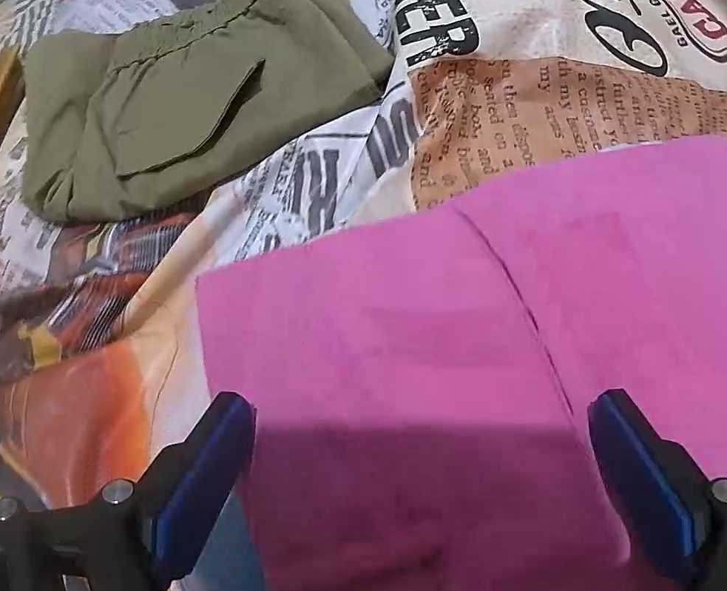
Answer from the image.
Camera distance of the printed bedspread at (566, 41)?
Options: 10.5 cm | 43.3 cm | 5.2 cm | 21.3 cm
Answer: 21.3 cm
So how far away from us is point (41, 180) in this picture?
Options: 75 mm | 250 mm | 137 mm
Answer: 250 mm
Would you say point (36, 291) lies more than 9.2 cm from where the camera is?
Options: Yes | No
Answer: Yes
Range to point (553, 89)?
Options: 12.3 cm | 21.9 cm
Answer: 21.9 cm
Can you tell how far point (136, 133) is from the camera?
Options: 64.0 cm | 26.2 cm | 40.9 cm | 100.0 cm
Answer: 26.2 cm
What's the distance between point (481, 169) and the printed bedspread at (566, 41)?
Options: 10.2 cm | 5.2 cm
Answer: 10.2 cm
